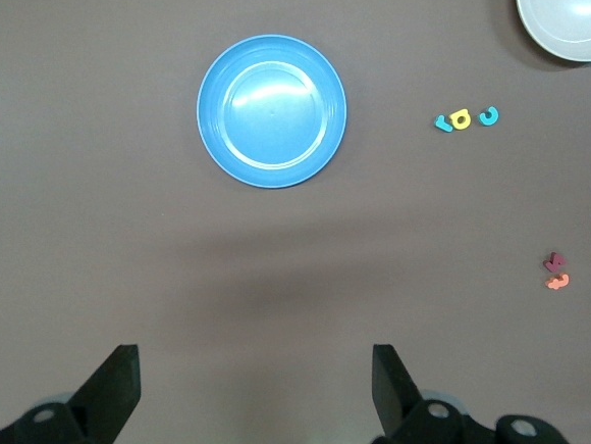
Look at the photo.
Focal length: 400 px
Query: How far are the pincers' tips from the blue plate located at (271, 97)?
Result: 42.5 cm
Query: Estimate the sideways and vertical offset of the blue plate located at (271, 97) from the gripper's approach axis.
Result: left 0.5 cm; up 17.2 cm
